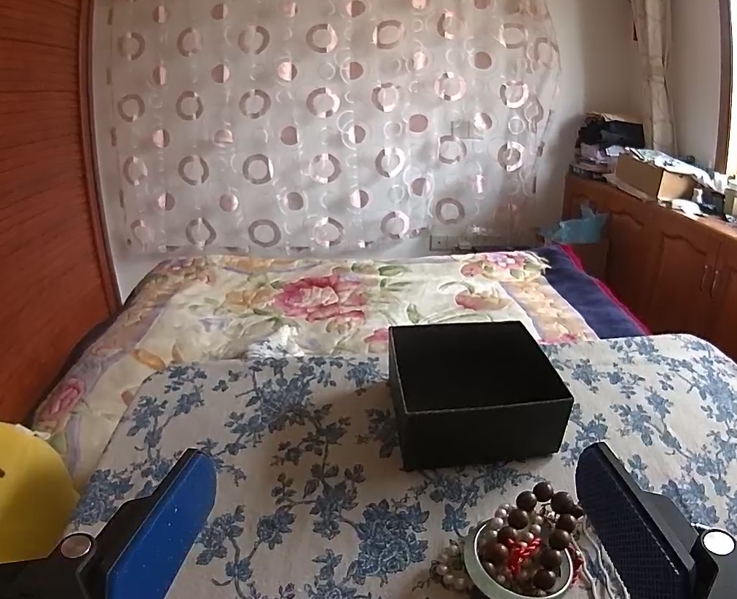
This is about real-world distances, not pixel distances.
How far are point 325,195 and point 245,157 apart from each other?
0.446m

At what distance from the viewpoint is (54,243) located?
94.7 centimetres

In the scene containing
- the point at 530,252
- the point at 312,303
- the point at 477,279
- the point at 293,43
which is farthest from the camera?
the point at 293,43

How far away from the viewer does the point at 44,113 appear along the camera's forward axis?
2.745 feet

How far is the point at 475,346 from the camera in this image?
412 mm

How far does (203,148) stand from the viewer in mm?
2005

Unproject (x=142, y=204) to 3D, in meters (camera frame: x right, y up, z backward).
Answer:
(-1.168, 0.501, -2.069)

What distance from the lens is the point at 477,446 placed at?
1.020 ft

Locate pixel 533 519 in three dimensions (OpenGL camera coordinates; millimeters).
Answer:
(103, -138, -245)

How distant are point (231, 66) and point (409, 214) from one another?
117.0 cm

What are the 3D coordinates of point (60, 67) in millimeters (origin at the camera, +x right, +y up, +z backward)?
(-831, 631, -869)

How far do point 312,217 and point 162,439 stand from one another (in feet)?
6.351

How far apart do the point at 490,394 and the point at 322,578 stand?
0.224 m

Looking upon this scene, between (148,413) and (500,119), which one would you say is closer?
(148,413)

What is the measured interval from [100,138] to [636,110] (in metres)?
2.854

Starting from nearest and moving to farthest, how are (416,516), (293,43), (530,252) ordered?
(416,516), (530,252), (293,43)

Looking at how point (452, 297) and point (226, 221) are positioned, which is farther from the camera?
point (226, 221)

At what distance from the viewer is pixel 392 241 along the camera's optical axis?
7.549ft

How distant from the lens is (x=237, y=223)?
2.176 metres

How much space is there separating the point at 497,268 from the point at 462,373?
114.8 cm

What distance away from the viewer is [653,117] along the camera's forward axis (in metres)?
1.764

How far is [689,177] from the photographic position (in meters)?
1.493

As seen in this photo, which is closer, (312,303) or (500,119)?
(312,303)
